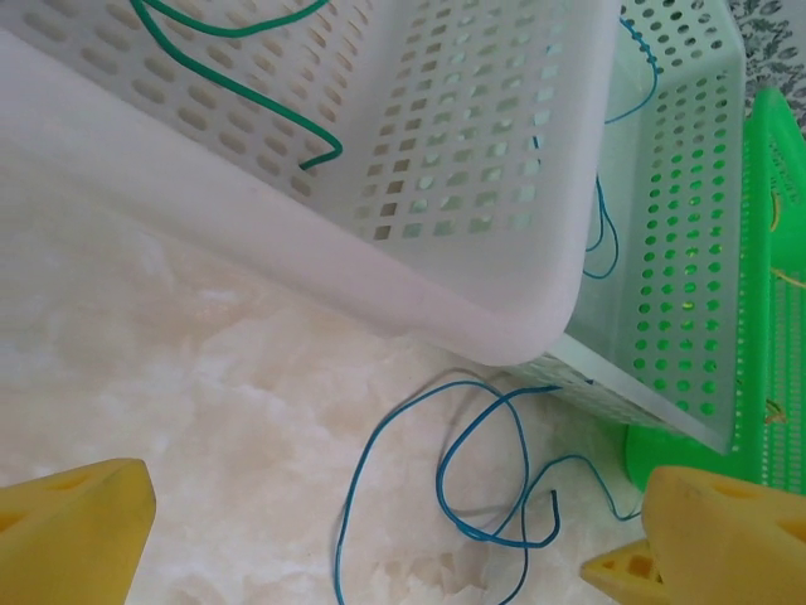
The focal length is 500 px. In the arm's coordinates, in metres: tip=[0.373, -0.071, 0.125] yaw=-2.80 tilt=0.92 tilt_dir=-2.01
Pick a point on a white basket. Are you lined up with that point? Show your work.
White basket: at (443, 232)
Going straight down, the gripper lands at: (185, 436)
Error right in the picture ≈ 0.062 m
Error up in the picture ≈ 0.072 m
Picture right, in the arm's axes = (cos(yaw), sin(yaw)) = (cos(-2.80), sin(-2.80)) = (-0.942, -0.335)
Picture up, in the arm's axes = (-sin(yaw), cos(yaw)) = (0.335, -0.942)
Move = error right * picture right + error up * picture up = 0.062 * (-0.942, -0.335) + 0.072 * (0.335, -0.942) = (-0.034, -0.089) m
New position = tip + move = (0.373, -0.071) + (-0.034, -0.089) = (0.339, -0.160) m
Distance to move = sqrt((-0.034)^2 + (-0.089)^2) = 0.095 m
Lined up (within 0.02 m)? 0.095 >= 0.02, so no
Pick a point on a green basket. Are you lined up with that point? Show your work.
Green basket: at (760, 393)
Going straight down, the gripper lands at: (185, 436)
Error right in the picture ≈ 0.305 m
Error up in the picture ≈ 0.011 m
Picture right, in the arm's axes = (cos(yaw), sin(yaw)) = (cos(-2.80), sin(-2.80)) = (-0.942, -0.335)
Picture up, in the arm's axes = (-sin(yaw), cos(yaw)) = (0.335, -0.942)
Move = error right * picture right + error up * picture up = 0.305 * (-0.942, -0.335) + 0.011 * (0.335, -0.942) = (-0.284, -0.113) m
New position = tip + move = (0.373, -0.071) + (-0.284, -0.113) = (0.089, -0.184) m
Distance to move = sqrt((-0.284)^2 + (-0.113)^2) = 0.306 m
Lined up (within 0.02 m)? 0.306 >= 0.02, so no
